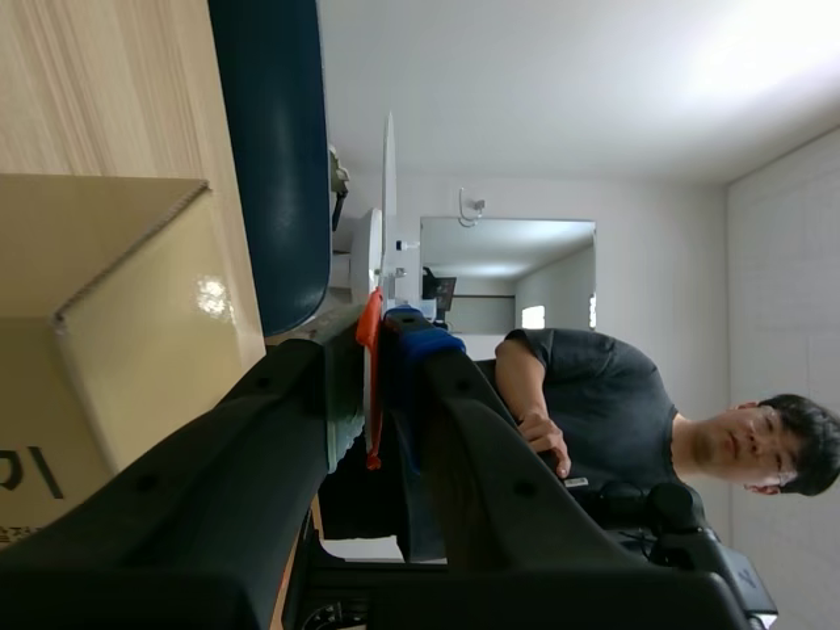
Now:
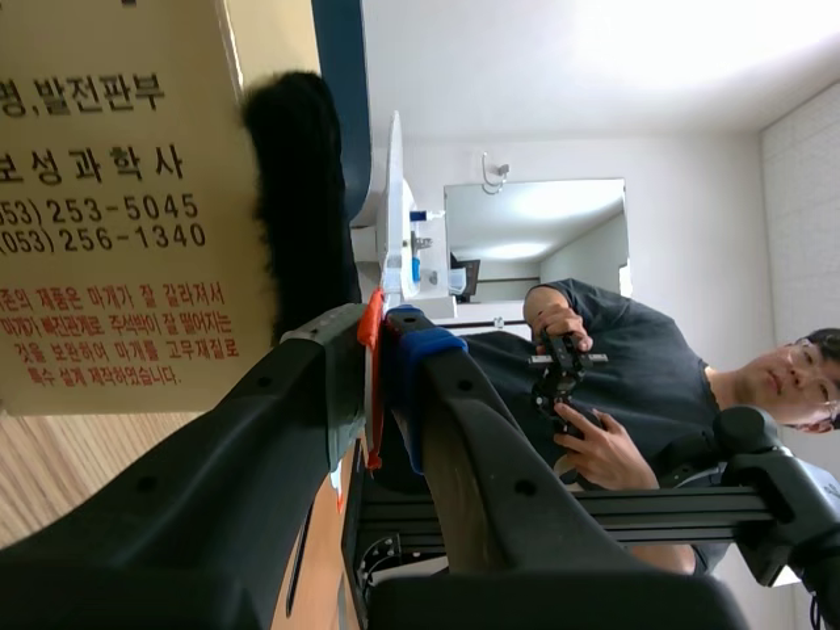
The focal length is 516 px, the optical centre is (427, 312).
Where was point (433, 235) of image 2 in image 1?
[407, 265]
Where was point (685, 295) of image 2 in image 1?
[648, 338]
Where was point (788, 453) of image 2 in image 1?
[711, 536]
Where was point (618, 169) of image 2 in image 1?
[591, 212]
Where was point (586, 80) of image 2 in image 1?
[562, 129]
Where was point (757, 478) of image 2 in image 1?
[681, 560]
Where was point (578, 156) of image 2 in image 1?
[553, 196]
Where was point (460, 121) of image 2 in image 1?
[439, 155]
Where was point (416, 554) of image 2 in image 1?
[357, 618]
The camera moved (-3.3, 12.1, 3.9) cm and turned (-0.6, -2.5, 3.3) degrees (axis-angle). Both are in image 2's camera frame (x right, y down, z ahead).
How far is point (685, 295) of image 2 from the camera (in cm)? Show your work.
Match in image 1: (648, 338)
Lens distortion: small
Without the rotation = (648, 338) rotated by (0.6, 2.5, -3.3) degrees = (676, 319)
Parallax in y = 319 - 295 = 24 px
Pixels from centre = 319 - 312 = 7 px
Depth = (focal length · move down - pixels from centre · move ahead) / parallax = (516 · 12.1 - 7 · 3.9) / 24 = (6243.6 - 27.3) / 24 = 6216.3 / 24 = 259.0 cm
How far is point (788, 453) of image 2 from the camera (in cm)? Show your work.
Match in image 1: (711, 536)
Lens distortion: small
Without the rotation = (711, 536) rotated by (0.6, 2.5, -3.3) degrees = (752, 518)
Parallax in y = 518 - 453 = 65 px
Pixels from centre = 518 - 312 = 206 px
Depth = (focal length · move down - pixels from centre · move ahead) / parallax = (516 · 12.1 - 206 · 3.9) / 65 = (6243.6 - 803.4) / 65 = 5440.2 / 65 = 83.7 cm
